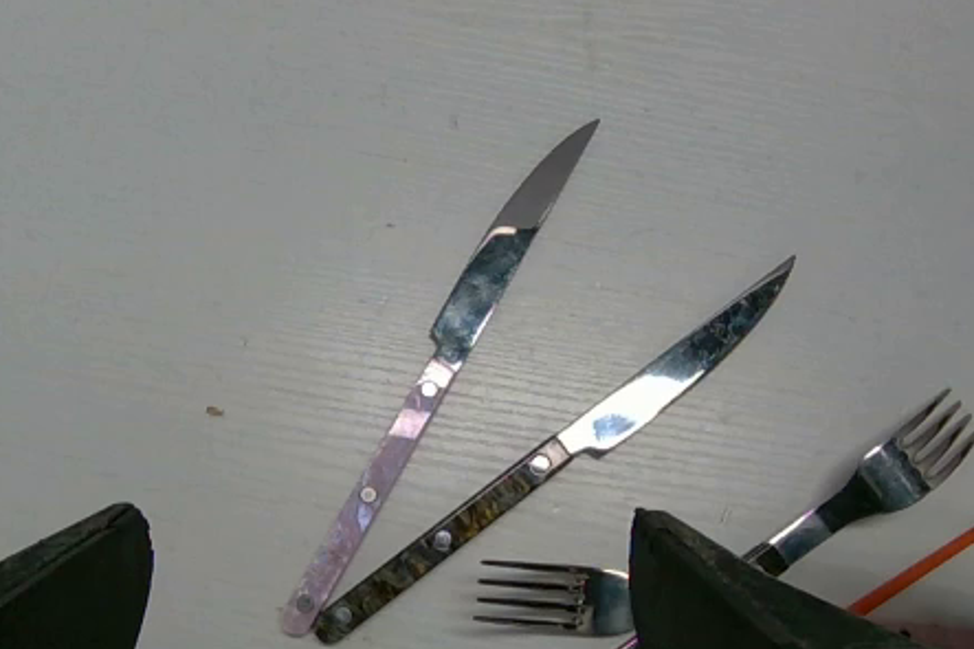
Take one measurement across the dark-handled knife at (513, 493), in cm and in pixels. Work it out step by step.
Physical span ≈ 22.0 cm
Edge pixels: (319, 639), (777, 296)
Span in pixels = √((777 − 319)² + (639 − 296)²) = 572 px
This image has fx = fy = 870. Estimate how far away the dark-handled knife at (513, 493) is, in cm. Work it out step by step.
Depth = focal length × physical span ÷ span in pixels = 870 × 22.0 ÷ 572 = 33.5 cm
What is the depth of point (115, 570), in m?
0.133
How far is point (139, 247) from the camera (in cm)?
34.4
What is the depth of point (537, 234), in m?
0.344
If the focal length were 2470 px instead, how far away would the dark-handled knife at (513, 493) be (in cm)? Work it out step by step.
Depth = focal length × physical span ÷ span in pixels = 2470 × 22.0 ÷ 572 = 95.0 cm
